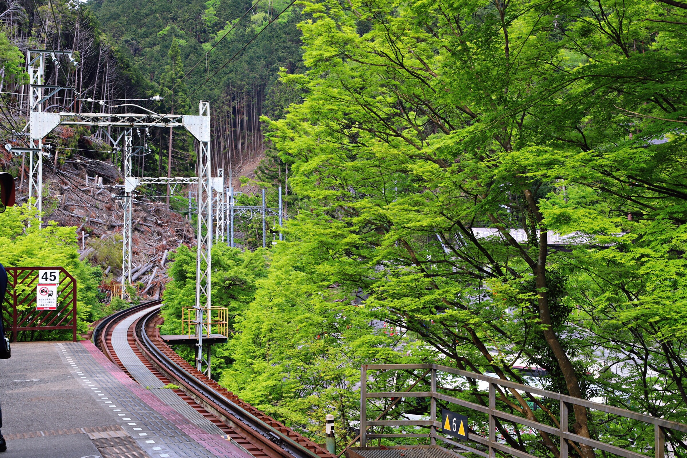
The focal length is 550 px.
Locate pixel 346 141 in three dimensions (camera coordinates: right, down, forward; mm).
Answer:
(64, -2100, 13188)

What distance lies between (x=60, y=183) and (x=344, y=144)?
4060 cm

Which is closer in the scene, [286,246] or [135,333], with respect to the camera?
[286,246]

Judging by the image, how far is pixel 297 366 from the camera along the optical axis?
52.0 ft

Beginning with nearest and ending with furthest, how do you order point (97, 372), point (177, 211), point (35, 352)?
point (97, 372)
point (35, 352)
point (177, 211)

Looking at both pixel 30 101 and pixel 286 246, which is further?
pixel 30 101

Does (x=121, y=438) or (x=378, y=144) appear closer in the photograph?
(x=121, y=438)

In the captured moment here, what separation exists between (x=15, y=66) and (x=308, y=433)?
39.0m

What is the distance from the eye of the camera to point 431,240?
14078 mm

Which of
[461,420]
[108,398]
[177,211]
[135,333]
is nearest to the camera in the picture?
[461,420]

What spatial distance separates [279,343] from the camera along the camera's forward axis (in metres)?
16.7

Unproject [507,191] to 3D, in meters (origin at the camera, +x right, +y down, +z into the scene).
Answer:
(2.82, -0.64, 9.52)

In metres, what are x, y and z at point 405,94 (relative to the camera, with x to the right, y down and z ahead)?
(1.31, -2.82, 11.53)

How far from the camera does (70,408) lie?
8.16 metres

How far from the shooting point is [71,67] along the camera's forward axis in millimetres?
49219

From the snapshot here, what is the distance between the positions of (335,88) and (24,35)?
2070 inches

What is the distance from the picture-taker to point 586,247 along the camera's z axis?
34.7 ft

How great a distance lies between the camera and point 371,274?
1249 cm

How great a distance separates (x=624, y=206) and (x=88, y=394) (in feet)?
32.0

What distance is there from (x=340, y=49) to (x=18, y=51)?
40.8 m

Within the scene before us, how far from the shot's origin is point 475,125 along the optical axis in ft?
26.7

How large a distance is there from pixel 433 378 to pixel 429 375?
557cm

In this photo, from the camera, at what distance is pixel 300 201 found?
177 feet
